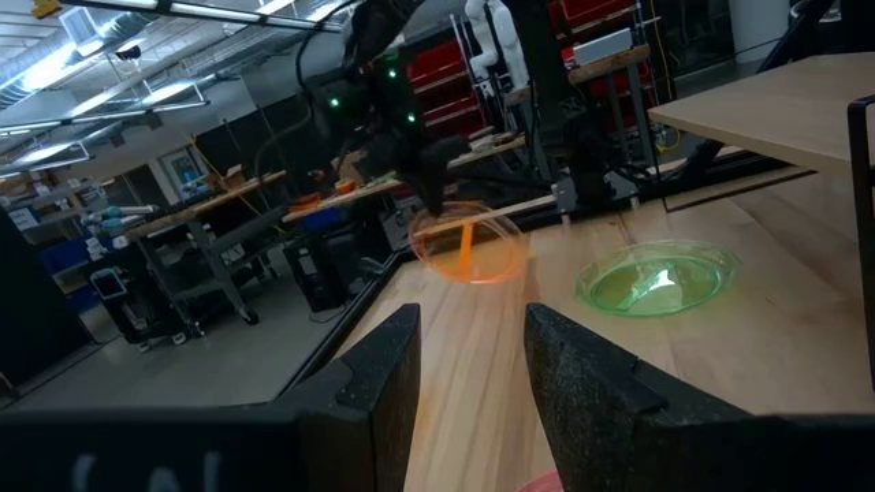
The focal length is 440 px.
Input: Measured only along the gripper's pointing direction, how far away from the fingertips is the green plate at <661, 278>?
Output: 34.4 cm.
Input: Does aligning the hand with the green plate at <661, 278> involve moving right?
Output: Yep.
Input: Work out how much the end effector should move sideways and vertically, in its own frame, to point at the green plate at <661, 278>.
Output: Right 22.8 cm; down 13.6 cm.
